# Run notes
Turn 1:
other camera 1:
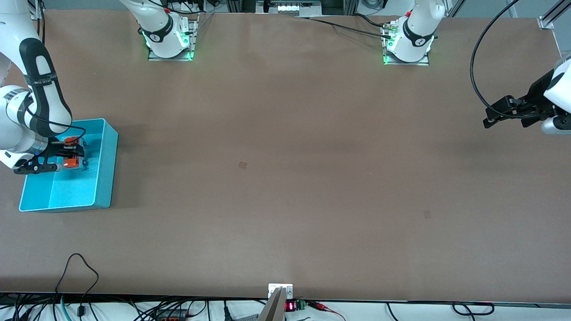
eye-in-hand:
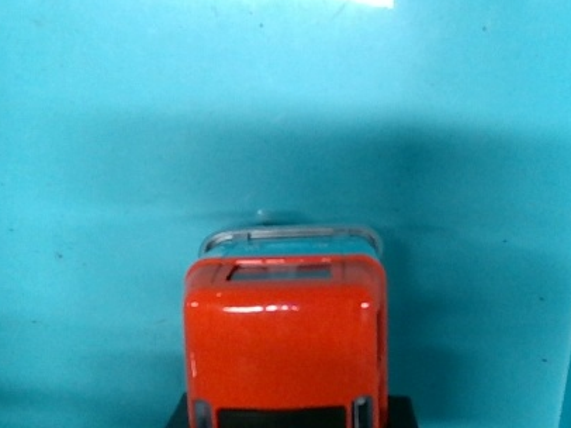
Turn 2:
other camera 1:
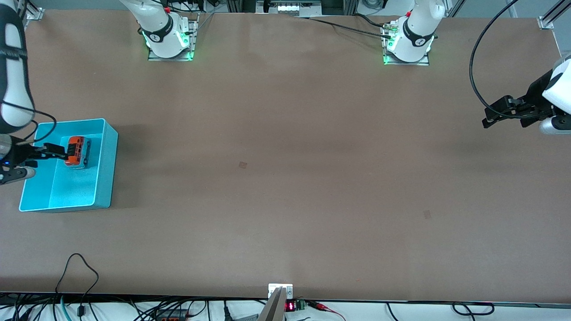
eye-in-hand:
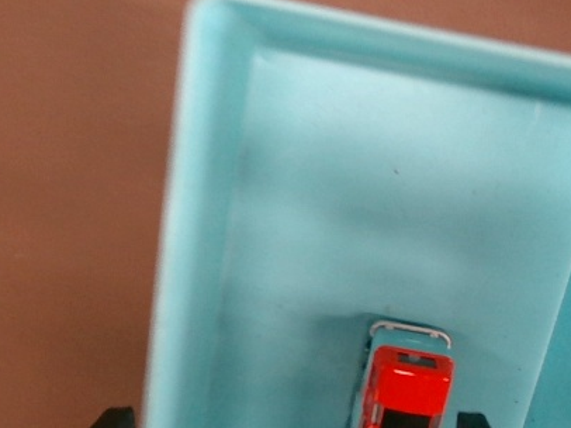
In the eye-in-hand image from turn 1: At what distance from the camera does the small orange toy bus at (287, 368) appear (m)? Roughly 0.117 m from the viewpoint.
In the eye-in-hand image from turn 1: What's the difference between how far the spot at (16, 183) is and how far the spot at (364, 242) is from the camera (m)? It's 0.027 m farther away.
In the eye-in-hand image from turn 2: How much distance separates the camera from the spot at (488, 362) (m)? 0.346 m, roughly.
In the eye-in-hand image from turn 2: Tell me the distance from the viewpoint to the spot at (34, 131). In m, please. Approximately 0.352 m.
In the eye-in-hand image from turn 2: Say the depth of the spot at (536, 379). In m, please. Maybe 0.344 m.
